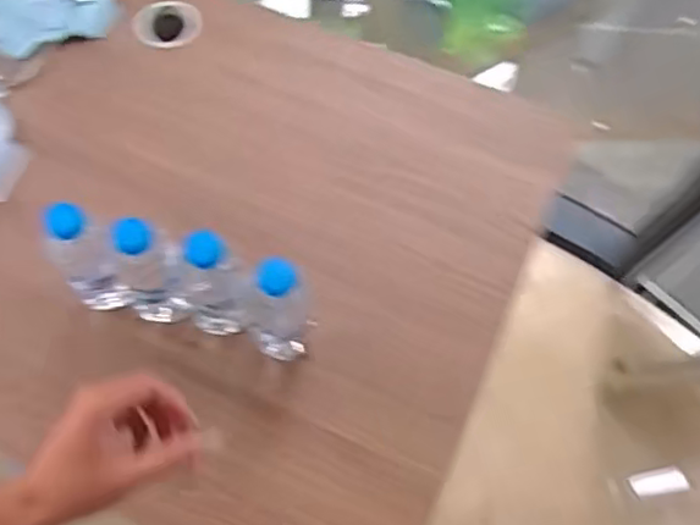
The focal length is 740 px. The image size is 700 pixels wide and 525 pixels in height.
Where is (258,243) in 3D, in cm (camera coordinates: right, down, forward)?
(-9.7, -2.0, 77.5)

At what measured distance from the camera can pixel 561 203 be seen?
1.529 m

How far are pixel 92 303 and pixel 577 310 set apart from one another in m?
1.047

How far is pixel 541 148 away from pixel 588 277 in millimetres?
687

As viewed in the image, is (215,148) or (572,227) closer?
(215,148)

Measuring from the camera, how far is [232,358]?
0.740 meters

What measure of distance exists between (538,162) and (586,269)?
2.238 feet

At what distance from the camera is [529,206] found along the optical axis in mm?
857

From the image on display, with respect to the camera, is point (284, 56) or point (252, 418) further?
point (284, 56)

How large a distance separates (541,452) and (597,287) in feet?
1.279

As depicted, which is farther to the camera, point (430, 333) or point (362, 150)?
point (362, 150)

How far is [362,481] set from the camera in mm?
708

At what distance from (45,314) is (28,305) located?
1.9 cm

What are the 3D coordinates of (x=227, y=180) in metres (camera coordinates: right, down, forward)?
(-0.135, -0.090, 0.809)

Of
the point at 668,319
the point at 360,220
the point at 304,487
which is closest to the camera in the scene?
the point at 304,487

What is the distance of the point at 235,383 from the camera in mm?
733

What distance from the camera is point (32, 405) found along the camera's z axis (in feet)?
2.302

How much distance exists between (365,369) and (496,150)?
0.309m

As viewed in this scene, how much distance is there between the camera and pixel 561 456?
1.242m

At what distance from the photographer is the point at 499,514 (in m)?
1.283

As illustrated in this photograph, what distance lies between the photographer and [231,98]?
2.735 feet

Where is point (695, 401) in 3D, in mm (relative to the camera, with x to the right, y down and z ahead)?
(560, 227, 1253)

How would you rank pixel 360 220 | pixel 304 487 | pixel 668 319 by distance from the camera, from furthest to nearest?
pixel 668 319, pixel 360 220, pixel 304 487
